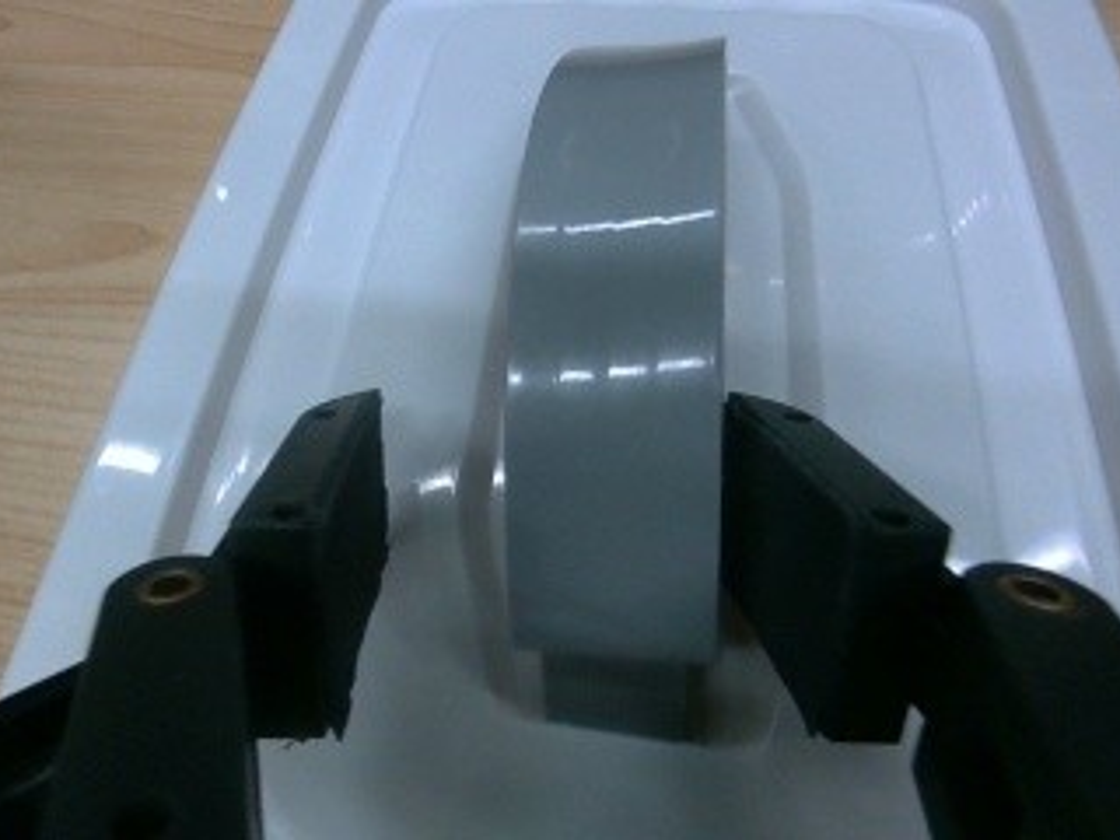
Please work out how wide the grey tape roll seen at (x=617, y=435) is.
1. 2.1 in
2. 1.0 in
2. 1.0 in
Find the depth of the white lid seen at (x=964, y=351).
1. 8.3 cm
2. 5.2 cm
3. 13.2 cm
3. 13.2 cm
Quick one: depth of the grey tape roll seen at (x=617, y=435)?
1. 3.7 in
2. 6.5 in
1. 3.7 in
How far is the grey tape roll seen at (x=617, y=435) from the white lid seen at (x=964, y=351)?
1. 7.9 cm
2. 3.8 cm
1. 7.9 cm
